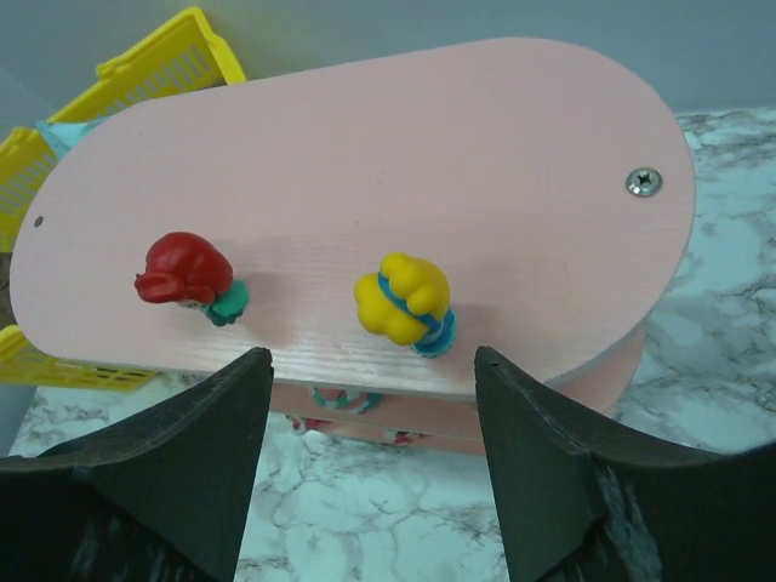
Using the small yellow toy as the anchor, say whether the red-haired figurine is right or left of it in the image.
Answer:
left
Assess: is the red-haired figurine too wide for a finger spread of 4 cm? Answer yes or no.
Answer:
no
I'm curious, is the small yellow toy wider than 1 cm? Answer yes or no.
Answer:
yes
